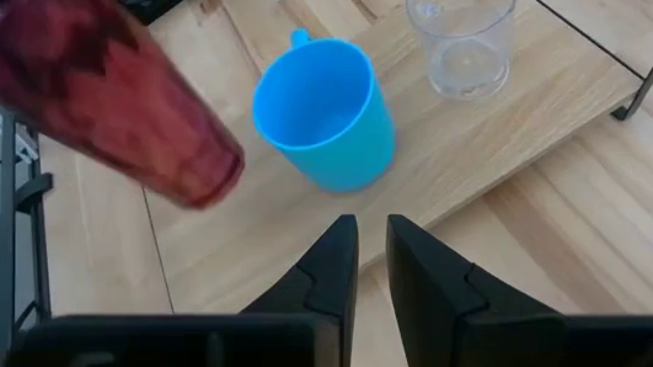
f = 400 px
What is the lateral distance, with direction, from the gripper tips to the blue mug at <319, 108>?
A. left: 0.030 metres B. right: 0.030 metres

A.

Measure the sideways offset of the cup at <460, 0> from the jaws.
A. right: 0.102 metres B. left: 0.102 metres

A.

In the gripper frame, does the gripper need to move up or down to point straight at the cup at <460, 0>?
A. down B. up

B.

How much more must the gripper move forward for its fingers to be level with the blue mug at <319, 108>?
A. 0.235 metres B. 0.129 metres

A.

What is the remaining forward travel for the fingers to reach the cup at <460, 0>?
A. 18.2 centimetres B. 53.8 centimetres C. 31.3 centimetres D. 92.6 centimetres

C.

